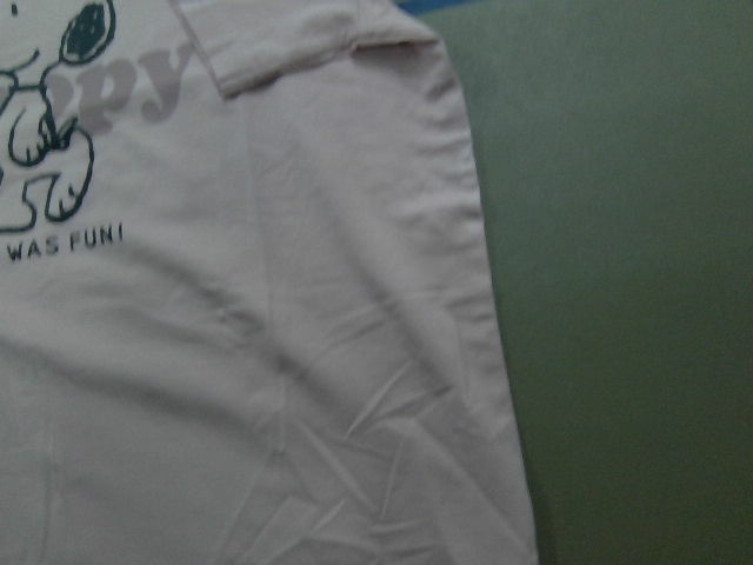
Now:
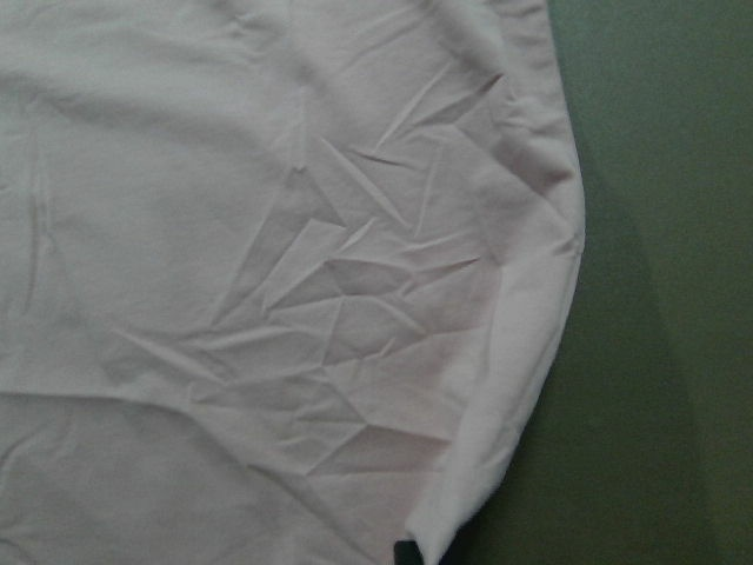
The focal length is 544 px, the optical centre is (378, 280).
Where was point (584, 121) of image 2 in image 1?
[525, 425]
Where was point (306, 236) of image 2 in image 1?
[285, 512]
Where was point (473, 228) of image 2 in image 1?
[428, 517]
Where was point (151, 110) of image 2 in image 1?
[149, 384]
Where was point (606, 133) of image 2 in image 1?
[544, 438]
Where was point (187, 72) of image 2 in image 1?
[181, 351]
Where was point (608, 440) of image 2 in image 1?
out of view
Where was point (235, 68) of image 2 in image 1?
[224, 351]
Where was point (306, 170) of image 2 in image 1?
[285, 453]
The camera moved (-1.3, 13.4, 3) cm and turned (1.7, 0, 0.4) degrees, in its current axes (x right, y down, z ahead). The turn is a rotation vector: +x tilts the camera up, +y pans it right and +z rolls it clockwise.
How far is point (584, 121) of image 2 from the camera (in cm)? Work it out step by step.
Match in image 1: (525, 425)
Lens distortion: small
Without the rotation = (525, 425) rotated by (-1.7, 0, -0.4) degrees = (527, 441)
Shift in y = 441 - 121 = 320 px
Pixels from centre = 441 - 280 = 161 px
Depth = (focal length * move down - pixels from centre * move ahead) / shift = (544 * 13.4 - 161 * 3) / 320 = (7289.6 - 483) / 320 = 6806.6 / 320 = 21.3 cm
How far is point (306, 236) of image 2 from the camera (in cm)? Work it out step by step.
Match in image 1: (285, 512)
Lens distortion: small
Without the rotation = (285, 512) rotated by (-1.7, 0, -0.4) degrees = (285, 532)
Shift in y = 532 - 236 = 296 px
Pixels from centre = 532 - 280 = 252 px
Depth = (focal length * move down - pixels from centre * move ahead) / shift = (544 * 13.4 - 252 * 3) / 296 = (7289.6 - 756) / 296 = 6533.6 / 296 = 22.1 cm
